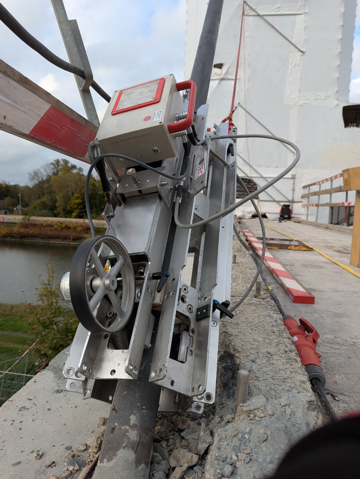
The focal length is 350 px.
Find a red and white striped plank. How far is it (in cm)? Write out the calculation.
Pixel: (281, 273)
Opposite edges: (242, 230), (308, 303)
Size in pixels = sqrt((308 - 242)**2 + (303 - 230)**2) = 98 px
True size ~ 46.0 cm
Depth = focal length * true size / size in pixels = 350 * 46.0 / 98 = 164.3 cm
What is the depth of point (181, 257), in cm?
85.3
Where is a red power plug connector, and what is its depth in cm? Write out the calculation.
Pixel: (306, 346)
Opposite edges: (290, 316), (322, 386)
Size in pixels = sqrt((322 - 290)**2 + (386 - 316)**2) = 77 px
True size ~ 22.3 cm
Depth = focal length * true size / size in pixels = 350 * 22.3 / 77 = 101.4 cm
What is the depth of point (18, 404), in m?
0.943
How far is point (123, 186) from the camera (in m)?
0.923
